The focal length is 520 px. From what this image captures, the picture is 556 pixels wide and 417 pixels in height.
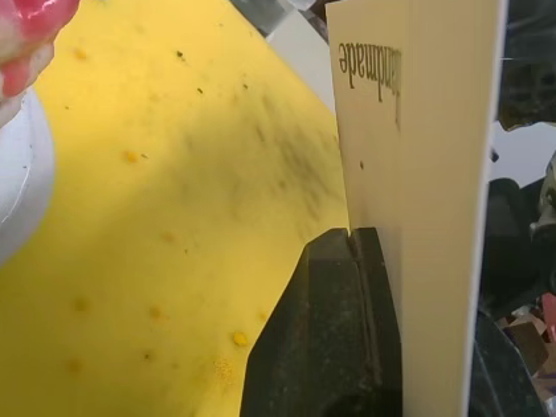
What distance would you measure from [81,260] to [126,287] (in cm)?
1.6

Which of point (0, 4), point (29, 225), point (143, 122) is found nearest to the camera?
point (0, 4)

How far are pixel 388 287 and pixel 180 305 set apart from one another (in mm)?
124

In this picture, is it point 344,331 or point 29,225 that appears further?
point 29,225

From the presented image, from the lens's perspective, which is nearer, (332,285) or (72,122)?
(332,285)

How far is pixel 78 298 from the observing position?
0.503ft

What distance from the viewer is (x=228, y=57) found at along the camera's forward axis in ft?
1.089

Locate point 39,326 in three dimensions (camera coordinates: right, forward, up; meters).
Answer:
(-0.062, 0.140, -0.031)

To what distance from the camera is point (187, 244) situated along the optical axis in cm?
20.2

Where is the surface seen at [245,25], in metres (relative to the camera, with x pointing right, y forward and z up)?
(-0.025, 0.399, 0.140)

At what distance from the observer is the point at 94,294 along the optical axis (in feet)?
0.519

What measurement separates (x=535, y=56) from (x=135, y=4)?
216 millimetres

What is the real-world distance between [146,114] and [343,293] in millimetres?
182

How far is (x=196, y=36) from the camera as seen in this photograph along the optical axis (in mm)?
314

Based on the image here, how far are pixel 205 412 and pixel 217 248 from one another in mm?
70

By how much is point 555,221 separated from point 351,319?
0.315 metres

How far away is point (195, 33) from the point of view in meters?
0.315

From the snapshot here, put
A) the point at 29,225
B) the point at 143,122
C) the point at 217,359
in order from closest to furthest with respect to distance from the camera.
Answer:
the point at 29,225, the point at 217,359, the point at 143,122

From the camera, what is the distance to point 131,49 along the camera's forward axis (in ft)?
0.828

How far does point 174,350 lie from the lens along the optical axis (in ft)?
0.548

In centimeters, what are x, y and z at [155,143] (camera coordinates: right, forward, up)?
(-5.1, 22.3, 2.8)

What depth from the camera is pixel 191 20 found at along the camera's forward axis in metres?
0.321

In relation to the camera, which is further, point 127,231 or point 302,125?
point 302,125
